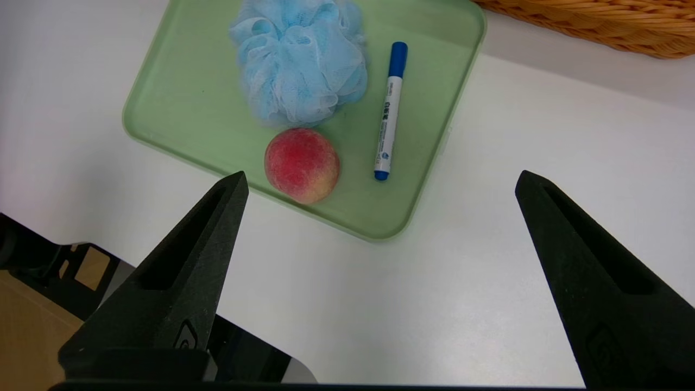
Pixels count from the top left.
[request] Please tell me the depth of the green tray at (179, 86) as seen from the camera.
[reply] about 44 centimeters
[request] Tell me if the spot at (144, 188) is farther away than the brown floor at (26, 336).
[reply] no
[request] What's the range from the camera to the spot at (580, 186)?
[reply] about 33 centimeters
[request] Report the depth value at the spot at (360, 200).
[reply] about 37 centimeters
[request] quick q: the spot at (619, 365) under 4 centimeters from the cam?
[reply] no
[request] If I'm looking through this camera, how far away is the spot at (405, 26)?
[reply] about 38 centimeters
